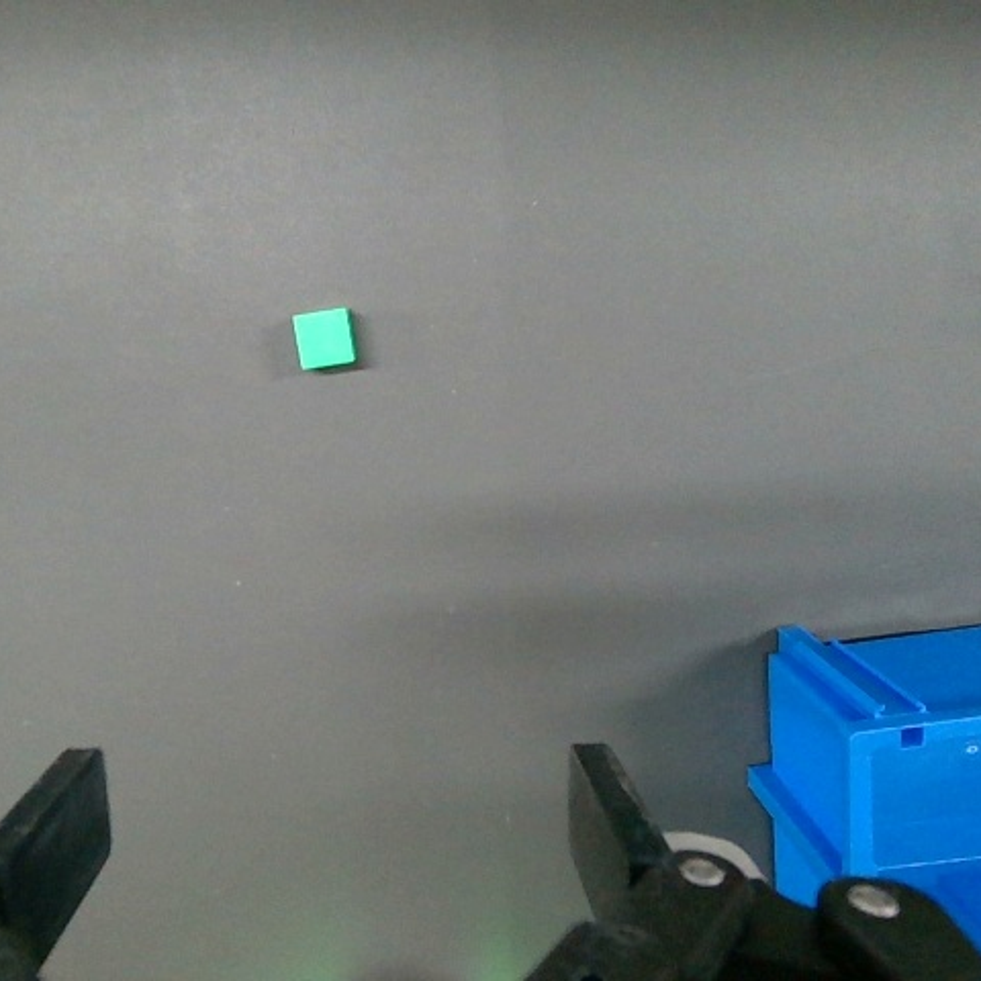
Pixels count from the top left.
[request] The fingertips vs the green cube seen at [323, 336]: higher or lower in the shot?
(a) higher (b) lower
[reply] b
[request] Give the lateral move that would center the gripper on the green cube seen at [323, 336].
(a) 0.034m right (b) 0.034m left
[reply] b
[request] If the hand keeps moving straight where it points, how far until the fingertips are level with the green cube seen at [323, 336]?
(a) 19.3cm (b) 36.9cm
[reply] b
